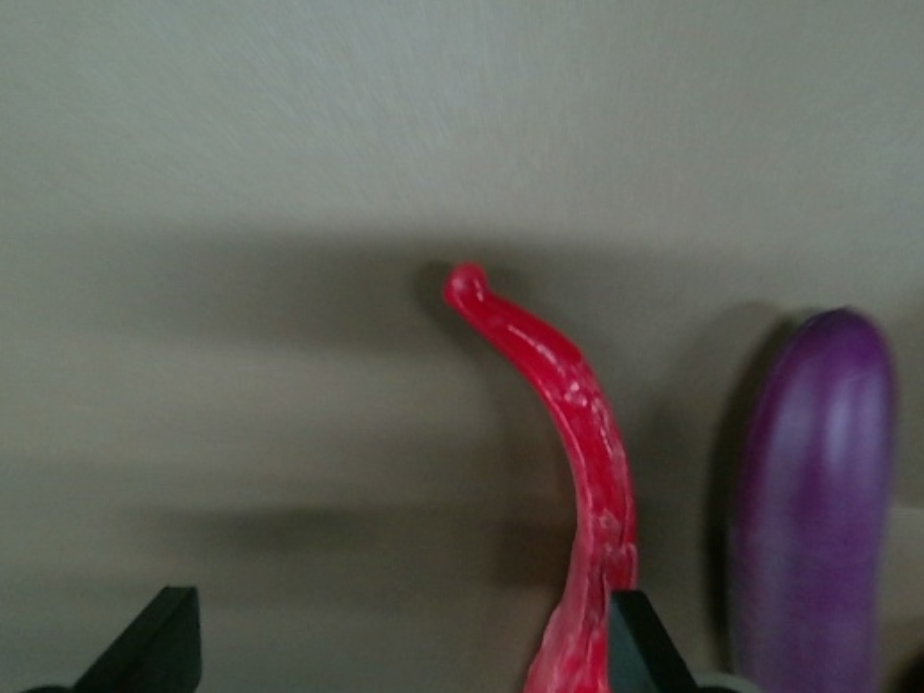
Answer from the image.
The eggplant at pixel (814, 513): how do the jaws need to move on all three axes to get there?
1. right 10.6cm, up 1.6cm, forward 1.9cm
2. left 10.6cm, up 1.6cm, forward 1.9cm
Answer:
1
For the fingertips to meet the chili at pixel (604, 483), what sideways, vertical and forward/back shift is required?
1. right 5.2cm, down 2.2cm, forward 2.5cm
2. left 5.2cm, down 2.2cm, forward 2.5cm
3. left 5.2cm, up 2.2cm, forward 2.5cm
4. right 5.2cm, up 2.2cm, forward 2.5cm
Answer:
4
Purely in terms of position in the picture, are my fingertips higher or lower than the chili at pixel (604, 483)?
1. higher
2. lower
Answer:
2
